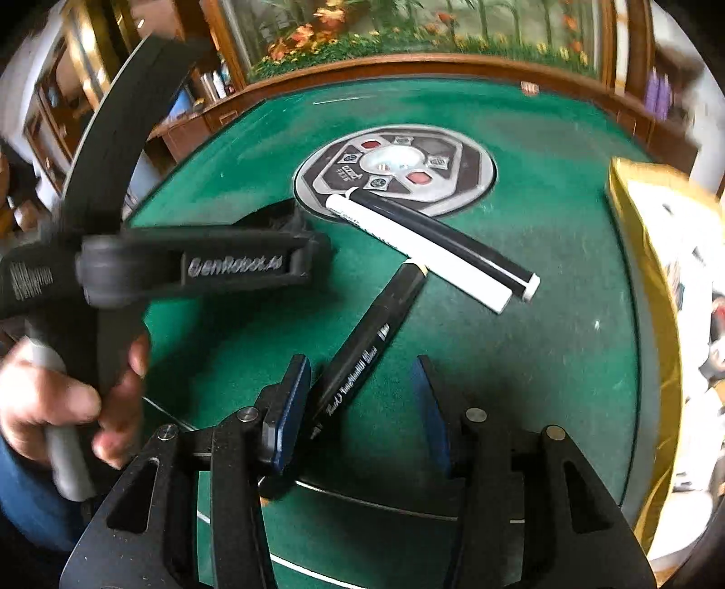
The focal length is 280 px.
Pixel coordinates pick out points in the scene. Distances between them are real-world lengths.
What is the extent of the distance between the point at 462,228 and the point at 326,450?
152mm

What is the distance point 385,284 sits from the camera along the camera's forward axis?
0.509 ft

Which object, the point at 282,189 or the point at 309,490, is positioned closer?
the point at 309,490

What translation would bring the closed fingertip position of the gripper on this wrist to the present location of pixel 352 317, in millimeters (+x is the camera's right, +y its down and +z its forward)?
(-4, -26, 18)

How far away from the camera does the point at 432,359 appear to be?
4.94 inches

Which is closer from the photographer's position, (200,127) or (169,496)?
(169,496)

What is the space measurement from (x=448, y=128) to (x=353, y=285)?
0.782 feet

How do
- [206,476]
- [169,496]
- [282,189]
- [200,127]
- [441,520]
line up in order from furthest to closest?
[200,127] → [282,189] → [206,476] → [441,520] → [169,496]

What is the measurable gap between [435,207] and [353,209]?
58 mm

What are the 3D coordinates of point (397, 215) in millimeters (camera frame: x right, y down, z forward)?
(24, -50, 167)

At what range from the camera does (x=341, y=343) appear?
0.139 m

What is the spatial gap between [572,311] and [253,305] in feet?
0.618

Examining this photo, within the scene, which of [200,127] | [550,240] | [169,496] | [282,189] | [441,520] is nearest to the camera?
[169,496]

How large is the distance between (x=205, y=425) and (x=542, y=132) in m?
0.431

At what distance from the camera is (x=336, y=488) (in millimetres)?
99

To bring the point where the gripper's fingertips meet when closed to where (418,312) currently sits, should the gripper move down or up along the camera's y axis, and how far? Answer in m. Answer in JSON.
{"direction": "up", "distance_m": 0.028}

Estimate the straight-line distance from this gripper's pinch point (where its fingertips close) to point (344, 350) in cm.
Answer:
1.5

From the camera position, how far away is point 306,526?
0.293ft

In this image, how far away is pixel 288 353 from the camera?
0.464 feet

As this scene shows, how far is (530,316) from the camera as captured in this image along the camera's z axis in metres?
0.126

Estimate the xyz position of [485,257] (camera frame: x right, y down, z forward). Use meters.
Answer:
(0.068, -0.021, 0.137)

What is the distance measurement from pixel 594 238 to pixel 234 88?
1.622 metres

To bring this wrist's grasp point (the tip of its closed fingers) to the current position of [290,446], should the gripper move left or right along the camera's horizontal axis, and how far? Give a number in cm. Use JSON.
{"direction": "left", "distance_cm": 2.2}

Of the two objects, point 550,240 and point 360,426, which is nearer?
point 360,426

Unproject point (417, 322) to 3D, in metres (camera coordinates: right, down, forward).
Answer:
(0.029, 0.013, 0.138)

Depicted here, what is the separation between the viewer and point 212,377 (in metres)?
0.141

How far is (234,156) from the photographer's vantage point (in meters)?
0.335
